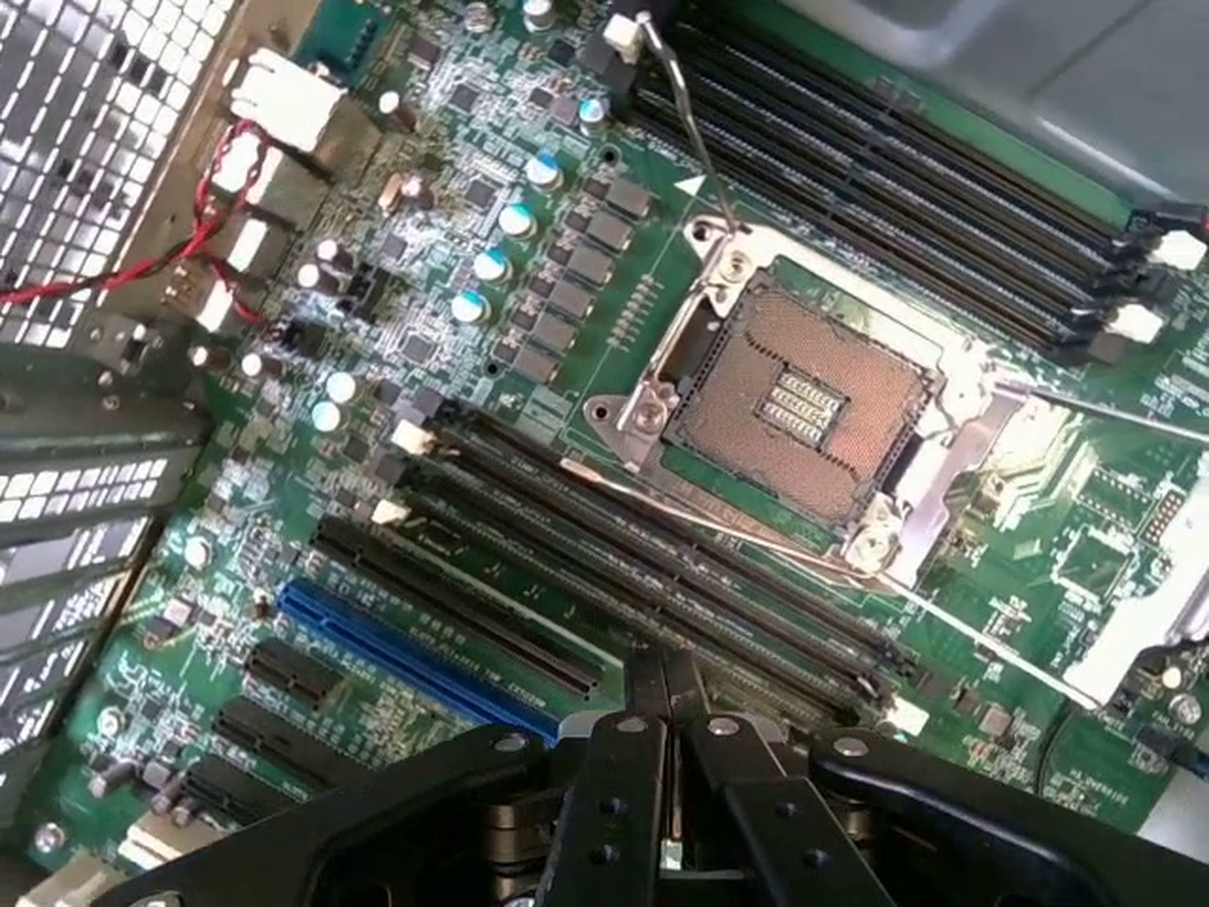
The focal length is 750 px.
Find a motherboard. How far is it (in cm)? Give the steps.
Location: (548, 426)
Endpoints: (212, 435), (1170, 435)
Apparent size = 1170 − 212 = 958 px
True size ≈ 26.8 cm
Depth = focal length × true size ÷ apparent size = 750 × 26.8 ÷ 958 = 21.0 cm
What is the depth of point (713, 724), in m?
0.114
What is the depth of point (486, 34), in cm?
20.3
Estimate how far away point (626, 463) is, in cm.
20.2
